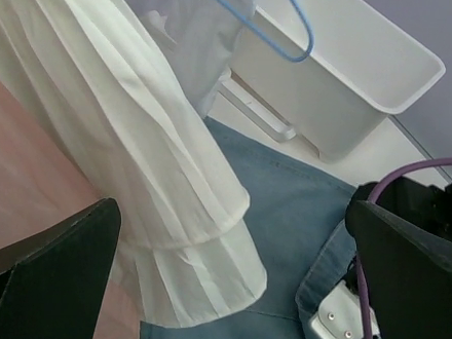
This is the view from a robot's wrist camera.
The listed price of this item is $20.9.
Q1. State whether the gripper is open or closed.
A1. The gripper is open.

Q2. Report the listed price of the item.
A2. $20.9

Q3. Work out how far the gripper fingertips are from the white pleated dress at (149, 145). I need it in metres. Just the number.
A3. 0.082

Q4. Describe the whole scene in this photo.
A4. White pleated fabric and a piece of pink fabric hang down the left side, with dark blue-grey fabric lying behind them. A white plastic bin sits at the upper right with a thin blue loop in front of it. Two dark gripper fingers reach in from the lower edges, and a purple cable and some equipment show at the right.

